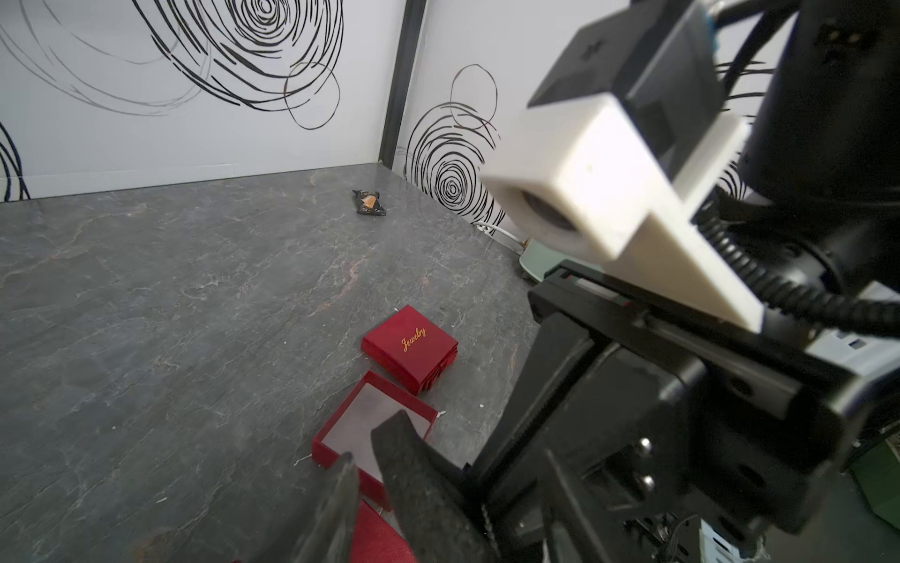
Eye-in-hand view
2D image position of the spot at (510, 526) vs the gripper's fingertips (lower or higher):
Lower.
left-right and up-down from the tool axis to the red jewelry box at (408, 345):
Left 5 cm / down 14 cm.
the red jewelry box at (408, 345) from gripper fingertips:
28 cm.
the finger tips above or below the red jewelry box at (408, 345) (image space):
Below.
